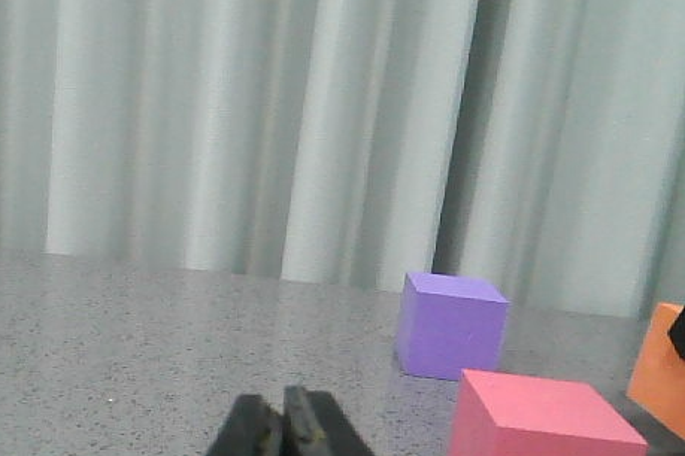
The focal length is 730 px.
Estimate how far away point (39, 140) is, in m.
0.714
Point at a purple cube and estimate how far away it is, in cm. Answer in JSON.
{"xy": [452, 316], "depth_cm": 49.1}
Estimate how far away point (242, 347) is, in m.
0.515
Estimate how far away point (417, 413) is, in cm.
44.1
